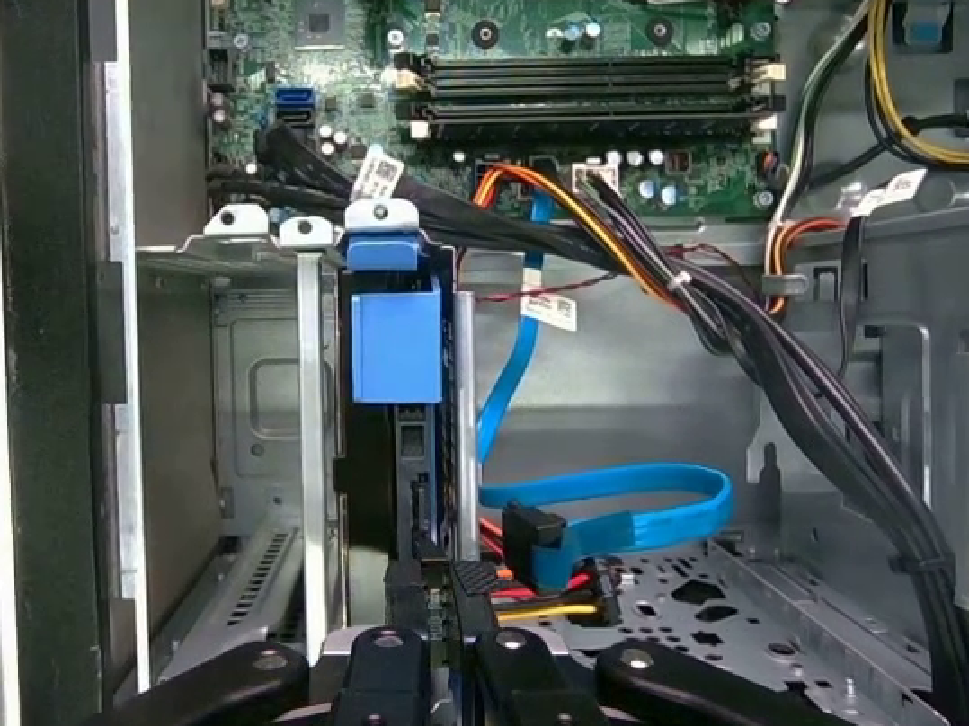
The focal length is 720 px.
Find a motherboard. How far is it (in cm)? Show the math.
Location: (457, 24)
Endpoints: (207, 49), (775, 49)
Apparent span = 775 − 207 = 568 px
Physical span ≈ 24.4 cm
Depth = focal length × physical span ÷ apparent span = 720 × 24.4 ÷ 568 = 30.9 cm
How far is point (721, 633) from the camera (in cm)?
24.5
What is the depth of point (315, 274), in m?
0.171
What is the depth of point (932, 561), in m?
0.191
